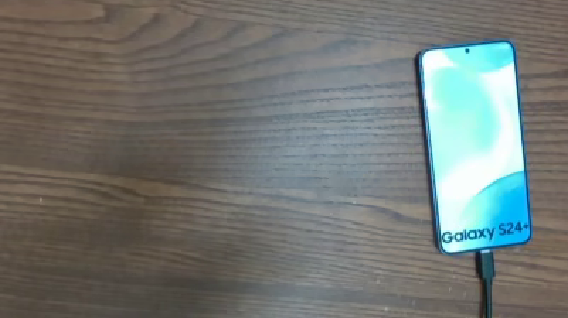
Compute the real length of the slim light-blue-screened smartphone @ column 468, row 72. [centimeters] About 15 cm.
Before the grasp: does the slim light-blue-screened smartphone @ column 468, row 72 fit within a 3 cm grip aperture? No
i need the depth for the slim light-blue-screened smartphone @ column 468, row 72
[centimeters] It's 34 cm away.
